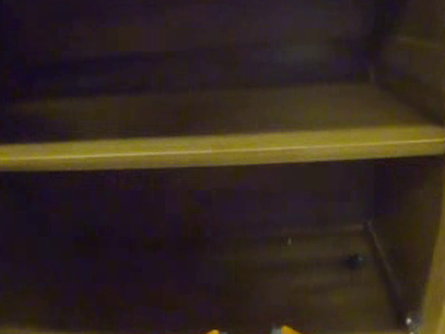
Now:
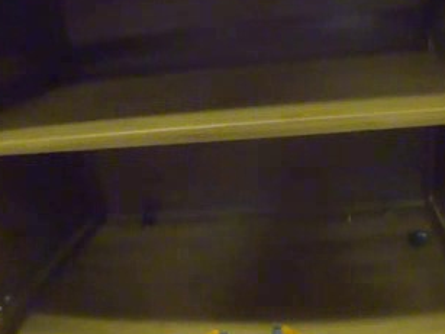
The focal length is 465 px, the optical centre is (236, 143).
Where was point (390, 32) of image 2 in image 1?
[333, 62]
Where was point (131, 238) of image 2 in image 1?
[77, 253]
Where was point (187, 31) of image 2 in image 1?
[137, 55]
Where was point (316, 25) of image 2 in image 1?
[261, 54]
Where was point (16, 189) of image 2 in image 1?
out of view
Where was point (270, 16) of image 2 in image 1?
[217, 44]
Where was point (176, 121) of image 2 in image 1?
[112, 147]
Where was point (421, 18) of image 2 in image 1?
[363, 49]
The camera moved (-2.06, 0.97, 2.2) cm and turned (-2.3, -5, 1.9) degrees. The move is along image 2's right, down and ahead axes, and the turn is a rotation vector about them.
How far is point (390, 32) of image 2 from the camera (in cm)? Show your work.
In image 1: (333, 62)
Lens distortion: too large to triangulate
Depth by eye ~ 52.4 cm
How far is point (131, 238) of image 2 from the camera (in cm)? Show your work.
In image 1: (77, 253)
Lens distortion: too large to triangulate
Depth by eye ~ 67.8 cm
